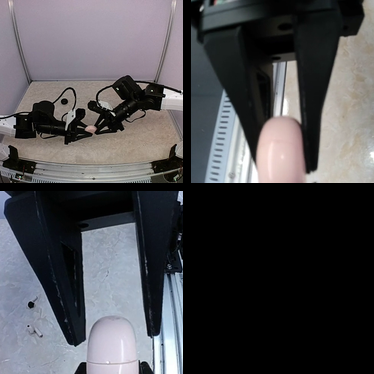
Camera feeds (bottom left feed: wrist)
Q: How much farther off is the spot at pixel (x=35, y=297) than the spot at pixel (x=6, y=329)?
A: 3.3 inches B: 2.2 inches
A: B
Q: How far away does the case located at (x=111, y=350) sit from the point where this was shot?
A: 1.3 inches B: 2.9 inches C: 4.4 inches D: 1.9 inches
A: B
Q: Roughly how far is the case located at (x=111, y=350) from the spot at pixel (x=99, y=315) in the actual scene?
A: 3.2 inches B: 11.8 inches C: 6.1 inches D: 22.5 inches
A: B
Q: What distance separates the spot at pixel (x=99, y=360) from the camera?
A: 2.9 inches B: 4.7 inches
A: A
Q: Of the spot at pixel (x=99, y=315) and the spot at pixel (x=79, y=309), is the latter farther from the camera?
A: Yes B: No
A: B
